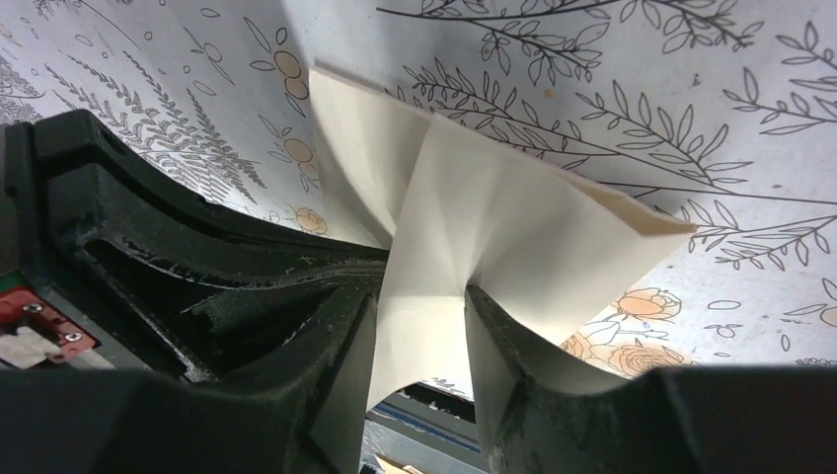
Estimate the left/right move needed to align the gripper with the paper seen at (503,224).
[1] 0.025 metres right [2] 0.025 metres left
1
